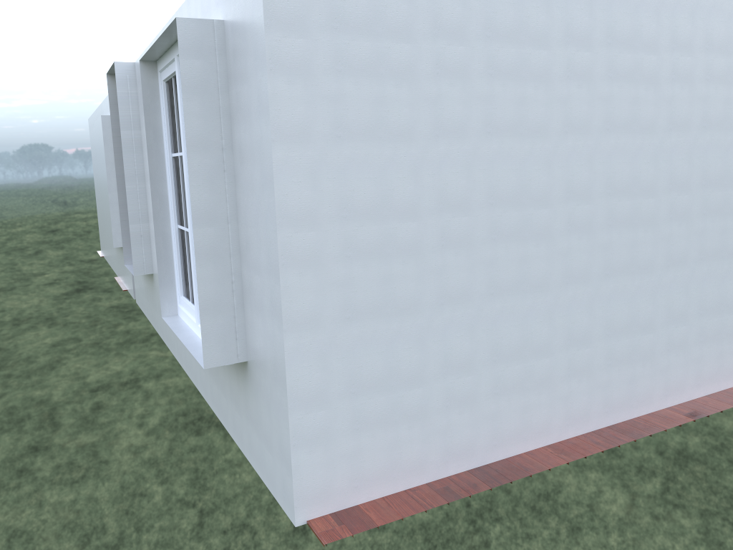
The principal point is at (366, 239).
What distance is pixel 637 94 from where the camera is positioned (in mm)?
4109

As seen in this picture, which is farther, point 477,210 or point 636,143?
point 636,143

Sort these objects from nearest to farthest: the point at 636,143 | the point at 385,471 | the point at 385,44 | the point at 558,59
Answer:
1. the point at 385,44
2. the point at 385,471
3. the point at 558,59
4. the point at 636,143

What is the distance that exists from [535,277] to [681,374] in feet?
5.29

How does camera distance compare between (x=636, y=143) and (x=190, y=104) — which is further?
(x=636, y=143)

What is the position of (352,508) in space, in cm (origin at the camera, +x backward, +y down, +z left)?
(-341, 145, 8)

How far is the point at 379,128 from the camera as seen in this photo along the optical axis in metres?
3.29

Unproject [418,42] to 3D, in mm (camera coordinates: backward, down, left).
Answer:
(-3346, -1039, -274)

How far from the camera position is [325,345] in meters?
3.26

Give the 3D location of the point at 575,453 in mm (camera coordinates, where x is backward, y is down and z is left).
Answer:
(-3911, 1321, -1288)

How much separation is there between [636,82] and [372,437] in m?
2.77

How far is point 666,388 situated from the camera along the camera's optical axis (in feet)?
14.8

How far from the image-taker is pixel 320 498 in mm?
3334

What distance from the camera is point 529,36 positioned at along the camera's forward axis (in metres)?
3.67

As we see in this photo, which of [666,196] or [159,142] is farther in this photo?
[159,142]

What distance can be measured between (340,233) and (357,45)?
953 mm

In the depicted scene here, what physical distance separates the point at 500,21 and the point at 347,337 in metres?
1.95

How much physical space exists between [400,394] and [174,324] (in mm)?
2085

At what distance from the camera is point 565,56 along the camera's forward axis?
3.81 m

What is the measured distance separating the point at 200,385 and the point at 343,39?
10.8 ft

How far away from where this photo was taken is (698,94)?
438 centimetres

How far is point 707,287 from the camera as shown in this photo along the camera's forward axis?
4.61m

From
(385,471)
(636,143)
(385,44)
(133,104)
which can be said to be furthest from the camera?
(133,104)
